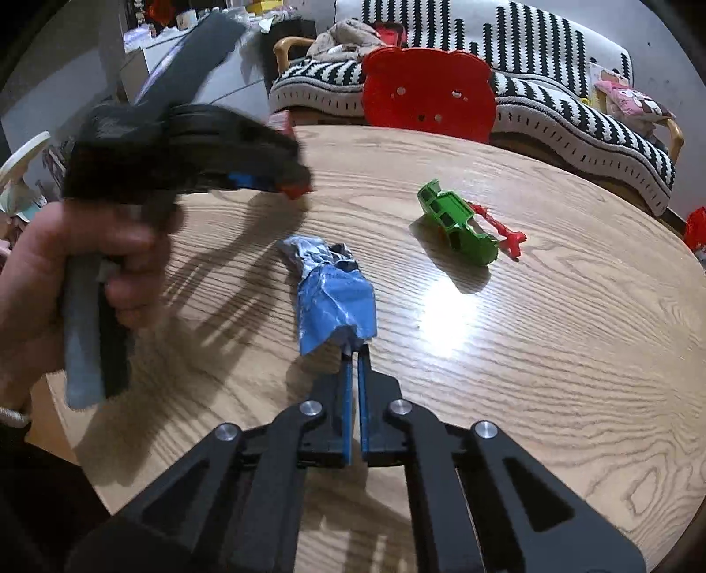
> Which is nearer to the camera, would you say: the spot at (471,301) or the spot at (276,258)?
The spot at (471,301), I think.
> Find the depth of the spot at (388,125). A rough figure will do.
It's 56 cm away.
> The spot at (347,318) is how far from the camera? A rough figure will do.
It's about 11 cm away.
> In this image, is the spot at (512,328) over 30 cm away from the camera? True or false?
False
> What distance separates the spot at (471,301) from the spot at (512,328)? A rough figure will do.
Approximately 3 cm.
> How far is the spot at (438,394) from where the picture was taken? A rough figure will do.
Looks like 13 cm.
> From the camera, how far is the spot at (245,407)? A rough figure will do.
It's about 14 cm away.
